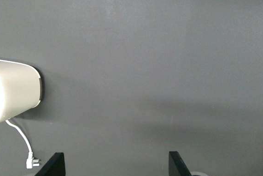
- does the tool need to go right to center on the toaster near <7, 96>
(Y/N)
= N
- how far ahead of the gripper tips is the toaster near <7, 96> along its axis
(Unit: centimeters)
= 24.5
